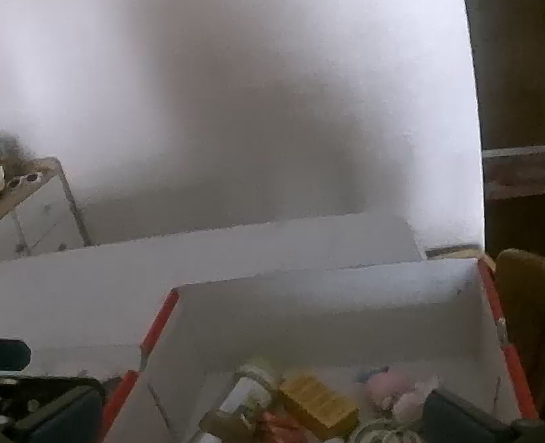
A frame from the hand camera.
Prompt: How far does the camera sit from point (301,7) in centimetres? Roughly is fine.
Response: 122

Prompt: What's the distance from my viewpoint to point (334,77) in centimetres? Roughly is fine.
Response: 129

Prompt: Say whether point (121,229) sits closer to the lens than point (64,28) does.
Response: no

